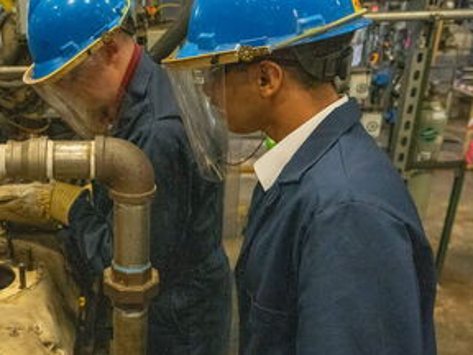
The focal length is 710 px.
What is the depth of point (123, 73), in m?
1.549
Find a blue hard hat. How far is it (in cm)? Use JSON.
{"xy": [268, 2], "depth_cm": 102.0}
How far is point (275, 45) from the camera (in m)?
1.023
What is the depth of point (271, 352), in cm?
112.3
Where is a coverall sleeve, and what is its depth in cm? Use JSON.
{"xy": [161, 206], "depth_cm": 152.6}
